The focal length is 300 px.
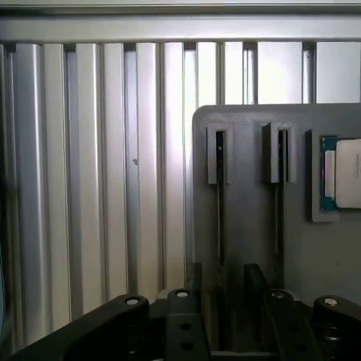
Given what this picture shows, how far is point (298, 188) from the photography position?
0.187 m

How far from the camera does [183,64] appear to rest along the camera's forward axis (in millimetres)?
202

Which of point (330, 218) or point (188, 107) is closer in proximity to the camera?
point (330, 218)

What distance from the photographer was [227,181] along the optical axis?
6.87 inches

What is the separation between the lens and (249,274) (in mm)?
135

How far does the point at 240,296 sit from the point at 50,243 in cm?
13.6

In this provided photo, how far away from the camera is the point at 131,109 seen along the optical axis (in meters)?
0.208

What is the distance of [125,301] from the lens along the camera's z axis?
0.331ft

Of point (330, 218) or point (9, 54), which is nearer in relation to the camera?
point (330, 218)

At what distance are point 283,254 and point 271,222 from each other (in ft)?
0.074

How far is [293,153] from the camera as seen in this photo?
0.167m

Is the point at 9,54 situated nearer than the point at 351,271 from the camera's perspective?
No

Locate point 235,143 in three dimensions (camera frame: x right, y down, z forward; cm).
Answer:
(3.5, -2.4, 19.0)

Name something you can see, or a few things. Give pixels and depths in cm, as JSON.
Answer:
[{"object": "tray", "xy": [249, 143], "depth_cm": 18.9}]

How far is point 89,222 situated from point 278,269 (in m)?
0.131

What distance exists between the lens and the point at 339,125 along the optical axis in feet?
0.605

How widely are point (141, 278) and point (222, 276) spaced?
5.8cm

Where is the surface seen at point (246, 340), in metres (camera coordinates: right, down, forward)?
(0.044, 0.107, 0.192)
